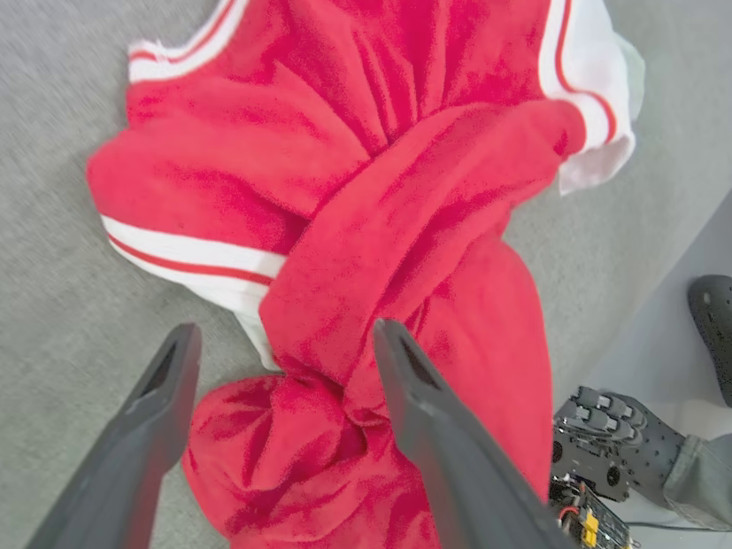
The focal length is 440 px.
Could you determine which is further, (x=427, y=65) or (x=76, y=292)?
(x=427, y=65)

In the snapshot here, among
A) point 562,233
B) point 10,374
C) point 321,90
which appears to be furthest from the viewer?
point 562,233

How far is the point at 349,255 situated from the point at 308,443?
68 mm

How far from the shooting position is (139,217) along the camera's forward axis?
13.8cm

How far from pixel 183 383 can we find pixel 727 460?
0.985 meters

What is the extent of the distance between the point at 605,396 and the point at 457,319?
485 mm

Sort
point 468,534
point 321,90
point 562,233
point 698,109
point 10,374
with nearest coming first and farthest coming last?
point 468,534 < point 10,374 < point 321,90 < point 562,233 < point 698,109

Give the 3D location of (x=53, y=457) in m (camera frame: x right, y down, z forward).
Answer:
(-0.108, 0.065, 0.135)

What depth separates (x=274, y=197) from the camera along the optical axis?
0.490 ft

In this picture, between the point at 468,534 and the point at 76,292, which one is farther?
the point at 76,292

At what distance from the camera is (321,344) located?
0.506 ft

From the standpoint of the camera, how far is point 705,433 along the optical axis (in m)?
0.959

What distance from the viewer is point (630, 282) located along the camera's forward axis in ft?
1.006

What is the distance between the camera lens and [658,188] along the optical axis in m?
0.322

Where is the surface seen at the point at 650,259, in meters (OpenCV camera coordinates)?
(0.187, -0.010, 0.318)

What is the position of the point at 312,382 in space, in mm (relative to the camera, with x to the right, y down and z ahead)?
(-21, 42, 168)

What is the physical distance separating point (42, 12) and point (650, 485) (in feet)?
3.533

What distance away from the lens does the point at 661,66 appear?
0.328m

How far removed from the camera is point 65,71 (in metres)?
0.139

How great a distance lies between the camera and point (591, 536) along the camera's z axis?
1.998 feet

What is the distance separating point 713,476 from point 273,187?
3.129 feet

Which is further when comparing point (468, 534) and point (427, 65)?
point (427, 65)

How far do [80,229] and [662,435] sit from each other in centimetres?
98.4
